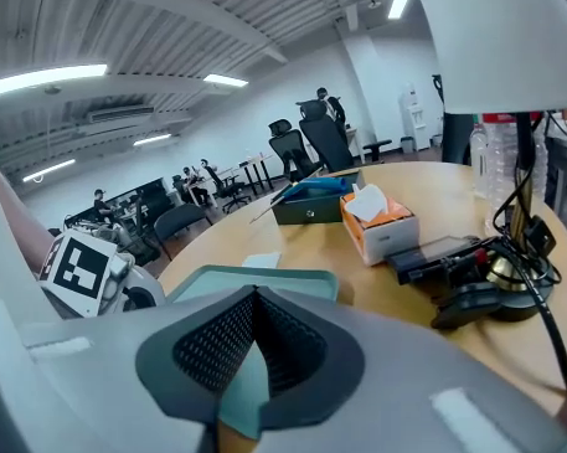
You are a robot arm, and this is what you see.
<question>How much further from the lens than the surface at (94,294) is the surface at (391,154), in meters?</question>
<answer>Something like 3.17 m.</answer>
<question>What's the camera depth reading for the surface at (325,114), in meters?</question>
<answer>Approximately 1.37 m.</answer>
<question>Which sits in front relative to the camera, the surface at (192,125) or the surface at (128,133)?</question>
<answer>It looks like the surface at (128,133) is nearer.</answer>
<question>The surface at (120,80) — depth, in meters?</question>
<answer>I'd say 1.63 m.</answer>
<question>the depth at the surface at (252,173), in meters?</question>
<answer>About 4.07 m.</answer>
